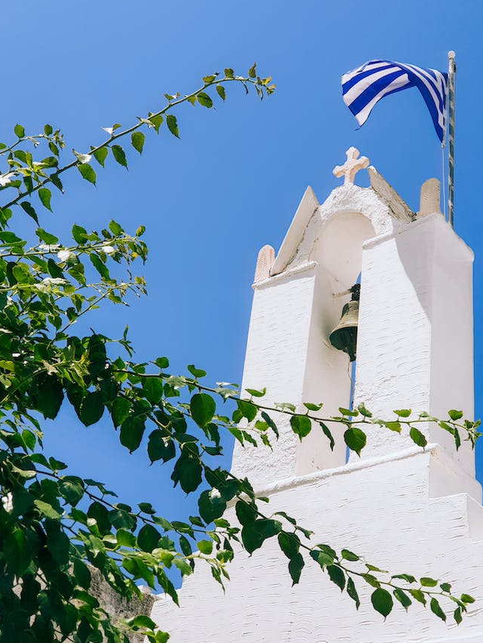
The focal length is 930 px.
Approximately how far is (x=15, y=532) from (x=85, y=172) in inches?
54.5

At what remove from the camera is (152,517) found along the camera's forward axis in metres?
2.74

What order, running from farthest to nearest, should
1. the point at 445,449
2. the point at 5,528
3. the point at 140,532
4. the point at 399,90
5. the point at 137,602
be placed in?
the point at 399,90 > the point at 137,602 > the point at 445,449 > the point at 140,532 > the point at 5,528

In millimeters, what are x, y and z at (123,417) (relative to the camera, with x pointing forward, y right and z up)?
(2709, -343, -279)

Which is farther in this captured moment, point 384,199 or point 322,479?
point 384,199

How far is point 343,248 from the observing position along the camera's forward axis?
6700mm

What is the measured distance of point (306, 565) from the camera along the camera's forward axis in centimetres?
477

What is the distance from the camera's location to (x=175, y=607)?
5.16 metres

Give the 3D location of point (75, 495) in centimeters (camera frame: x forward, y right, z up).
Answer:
(233, -42, -44)

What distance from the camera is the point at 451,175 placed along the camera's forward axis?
23.5 ft

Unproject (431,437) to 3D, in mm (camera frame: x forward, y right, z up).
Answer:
(4944, 1010, -618)

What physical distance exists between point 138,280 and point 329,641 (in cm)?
212

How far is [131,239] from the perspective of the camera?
320cm

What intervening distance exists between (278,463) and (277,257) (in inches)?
71.0

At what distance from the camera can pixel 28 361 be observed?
2588mm

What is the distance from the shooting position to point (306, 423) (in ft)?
8.96

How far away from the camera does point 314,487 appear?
202 inches

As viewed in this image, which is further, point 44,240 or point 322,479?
point 322,479

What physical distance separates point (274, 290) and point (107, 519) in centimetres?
408

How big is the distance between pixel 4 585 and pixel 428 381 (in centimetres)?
349

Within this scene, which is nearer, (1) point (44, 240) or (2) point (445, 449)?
(1) point (44, 240)

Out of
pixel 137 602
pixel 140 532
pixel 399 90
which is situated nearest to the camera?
pixel 140 532

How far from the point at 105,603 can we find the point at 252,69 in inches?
142
